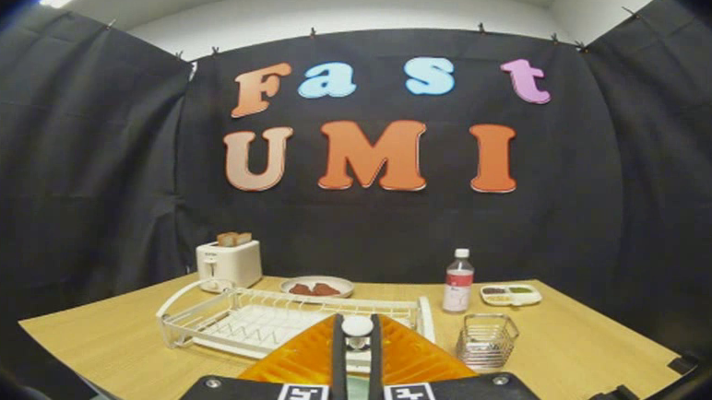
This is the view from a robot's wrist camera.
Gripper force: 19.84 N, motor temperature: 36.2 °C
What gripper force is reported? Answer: 19.84 N
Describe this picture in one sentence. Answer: A gripper with orange fingers faces a wooden table holding kitchen items, with black curtains behind it and colourful letters reading "Fast UMI".
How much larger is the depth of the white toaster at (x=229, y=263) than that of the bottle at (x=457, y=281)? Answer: Around 0.111 metres.
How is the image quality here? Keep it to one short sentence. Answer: The scene is evenly lit but a little soft, with strong wide-angle distortion.
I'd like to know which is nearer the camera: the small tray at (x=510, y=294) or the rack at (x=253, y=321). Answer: The rack.
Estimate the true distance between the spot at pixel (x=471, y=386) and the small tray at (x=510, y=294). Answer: Around 0.804 metres.
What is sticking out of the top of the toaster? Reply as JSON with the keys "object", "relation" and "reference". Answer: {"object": "bread", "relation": "in", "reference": "toaster"}
